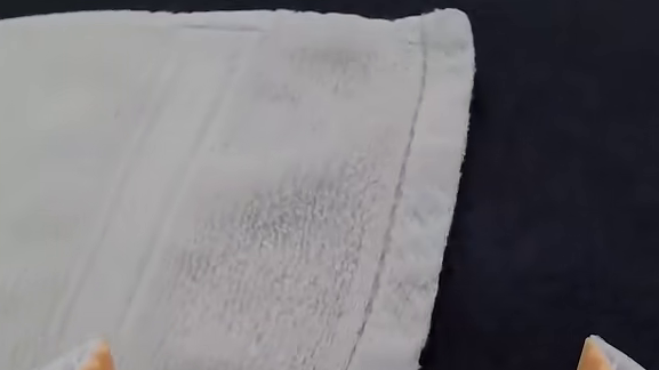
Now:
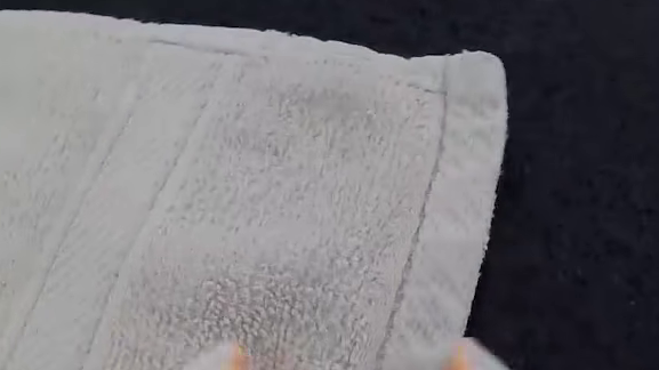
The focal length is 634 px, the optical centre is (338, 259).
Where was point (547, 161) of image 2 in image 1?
[507, 89]
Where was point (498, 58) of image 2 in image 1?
[464, 12]
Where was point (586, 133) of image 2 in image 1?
[540, 65]
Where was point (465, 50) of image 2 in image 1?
[437, 9]
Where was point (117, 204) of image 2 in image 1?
[157, 155]
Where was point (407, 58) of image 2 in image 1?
[391, 20]
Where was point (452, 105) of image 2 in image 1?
[430, 51]
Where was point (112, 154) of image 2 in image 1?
[151, 118]
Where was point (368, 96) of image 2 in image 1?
[357, 53]
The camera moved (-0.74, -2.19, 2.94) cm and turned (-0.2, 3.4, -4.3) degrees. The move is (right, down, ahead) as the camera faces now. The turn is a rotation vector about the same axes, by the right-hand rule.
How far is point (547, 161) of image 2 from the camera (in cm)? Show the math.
Same point in image 1: (507, 89)
Lens distortion: too large to triangulate
Depth ≈ 13.6 cm
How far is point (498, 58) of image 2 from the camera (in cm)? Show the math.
Same point in image 1: (464, 12)
Lens distortion: too large to triangulate
Depth ≈ 14.9 cm
